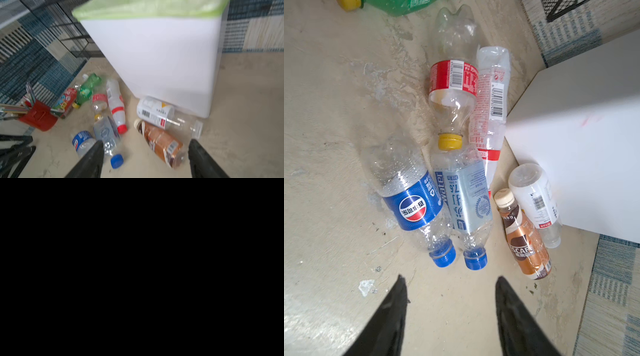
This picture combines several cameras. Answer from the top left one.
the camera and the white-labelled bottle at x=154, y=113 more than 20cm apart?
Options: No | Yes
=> Yes
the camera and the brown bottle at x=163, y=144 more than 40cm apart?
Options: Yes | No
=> No
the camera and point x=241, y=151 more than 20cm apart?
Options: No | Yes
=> Yes
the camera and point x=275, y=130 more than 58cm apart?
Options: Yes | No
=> No
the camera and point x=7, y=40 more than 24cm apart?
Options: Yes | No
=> Yes
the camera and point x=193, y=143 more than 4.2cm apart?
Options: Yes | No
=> Yes
